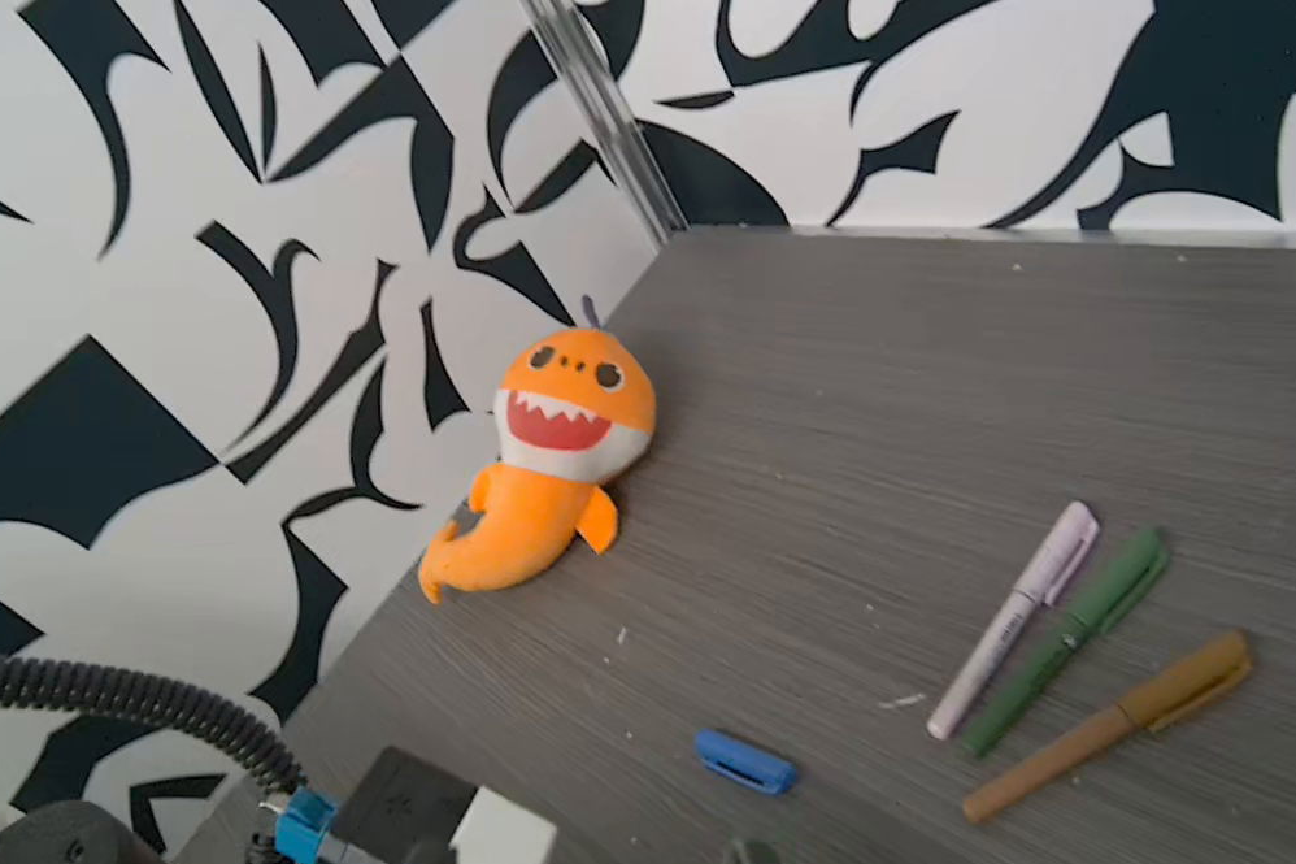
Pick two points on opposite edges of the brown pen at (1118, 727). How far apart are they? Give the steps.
Real size: about 13.7 cm
Edges: (969, 820), (1248, 648)
Apparent size = sqrt((1248 - 969)^2 + (820 - 648)^2) = 328 px
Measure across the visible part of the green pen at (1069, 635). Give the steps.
Real size: about 13.4 cm
Edges: (964, 741), (1164, 541)
Apparent size = sqrt((1164 - 964)^2 + (741 - 541)^2) = 283 px
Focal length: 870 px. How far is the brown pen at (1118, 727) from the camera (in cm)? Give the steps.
Distance from the camera = focal length * real size / apparent size = 870 * 13.7 / 328 = 36.3 cm
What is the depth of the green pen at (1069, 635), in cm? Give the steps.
Distance from the camera = focal length * real size / apparent size = 870 * 13.4 / 283 = 41.2 cm
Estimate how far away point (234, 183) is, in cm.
68.4
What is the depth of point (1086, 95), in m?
0.569
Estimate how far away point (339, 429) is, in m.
0.767
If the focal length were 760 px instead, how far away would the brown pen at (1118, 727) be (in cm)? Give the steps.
Distance from the camera = focal length * real size / apparent size = 760 * 13.7 / 328 = 31.7 cm
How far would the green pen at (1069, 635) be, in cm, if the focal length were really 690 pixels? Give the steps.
Distance from the camera = focal length * real size / apparent size = 690 * 13.4 / 283 = 32.7 cm
